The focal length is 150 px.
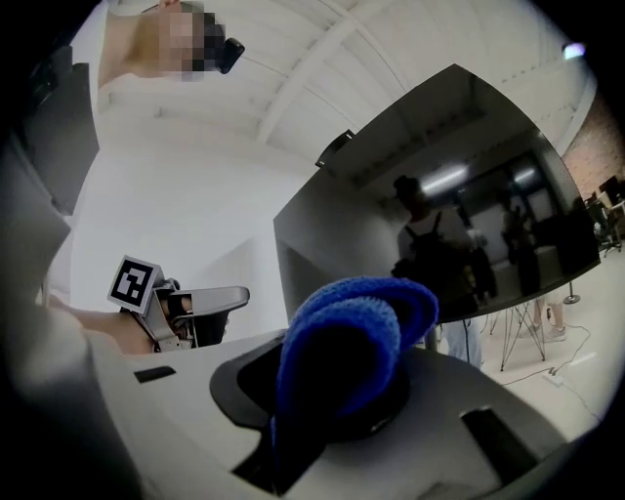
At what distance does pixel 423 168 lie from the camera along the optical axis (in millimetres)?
311

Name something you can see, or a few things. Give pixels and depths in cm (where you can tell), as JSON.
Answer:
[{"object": "black-and-white square marker", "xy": [134, 284]}, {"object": "TV", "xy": [440, 215], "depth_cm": 28.3}, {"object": "cloth", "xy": [351, 342]}]

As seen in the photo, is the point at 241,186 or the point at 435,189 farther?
the point at 241,186

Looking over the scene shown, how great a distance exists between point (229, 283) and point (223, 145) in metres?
1.219

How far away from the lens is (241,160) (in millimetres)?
1129

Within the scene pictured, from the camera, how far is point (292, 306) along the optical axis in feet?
2.466

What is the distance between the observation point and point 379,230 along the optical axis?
412 mm

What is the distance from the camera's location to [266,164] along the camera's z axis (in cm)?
130.0

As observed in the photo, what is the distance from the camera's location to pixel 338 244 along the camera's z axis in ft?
1.744

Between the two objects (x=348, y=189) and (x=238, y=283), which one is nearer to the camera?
(x=348, y=189)

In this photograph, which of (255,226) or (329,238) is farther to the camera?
(255,226)

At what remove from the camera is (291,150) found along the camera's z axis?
5.422 feet

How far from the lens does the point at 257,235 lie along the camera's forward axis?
1.012 m

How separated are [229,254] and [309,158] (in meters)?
1.709

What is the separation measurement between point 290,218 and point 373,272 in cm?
55.6

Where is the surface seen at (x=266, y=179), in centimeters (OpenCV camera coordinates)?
(-43.8, -66.1, 123.7)

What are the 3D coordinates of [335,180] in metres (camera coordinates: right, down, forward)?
(0.086, -0.286, 0.554)

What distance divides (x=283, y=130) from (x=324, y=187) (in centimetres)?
143.8
